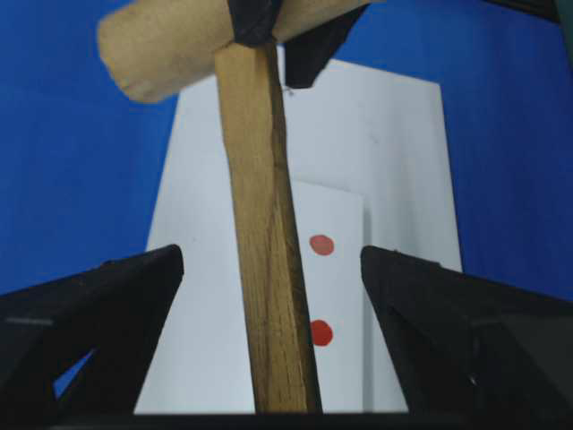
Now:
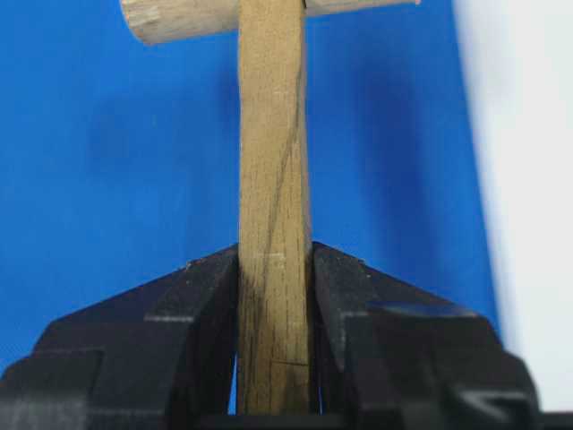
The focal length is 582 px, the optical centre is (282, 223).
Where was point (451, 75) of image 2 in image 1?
[138, 246]
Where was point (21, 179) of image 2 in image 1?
out of view
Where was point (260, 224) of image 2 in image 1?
moved
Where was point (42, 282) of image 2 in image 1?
out of view
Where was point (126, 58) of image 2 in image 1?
out of view
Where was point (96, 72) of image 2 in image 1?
out of view
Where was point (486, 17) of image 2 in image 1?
[178, 207]
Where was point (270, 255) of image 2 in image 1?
moved
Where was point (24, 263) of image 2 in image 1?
out of view
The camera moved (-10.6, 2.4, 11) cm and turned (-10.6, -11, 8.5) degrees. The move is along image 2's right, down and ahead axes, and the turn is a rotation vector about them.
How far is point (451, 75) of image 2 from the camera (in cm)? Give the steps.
Same point in image 1: (138, 246)
Lens distortion: small
Corrected for the turn = (138, 246) rotated by (10.6, 11, -8.5) degrees = (249, 151)
Disparity in x = 249 - 451 = -202 px
Pixels from centre = 249 - 282 = -33 px
Depth = (focal length · move right - pixels from centre · move ahead) / disparity = (582 · (-10.6) - (-33) · 11) / (-202) = (-6169.2 - (-363)) / (-202) = -5806.2 / (-202) = 28.7 cm
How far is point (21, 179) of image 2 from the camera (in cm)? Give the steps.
Same point in image 1: out of view, so can't triangulate
Depth ≈ 27.0 cm
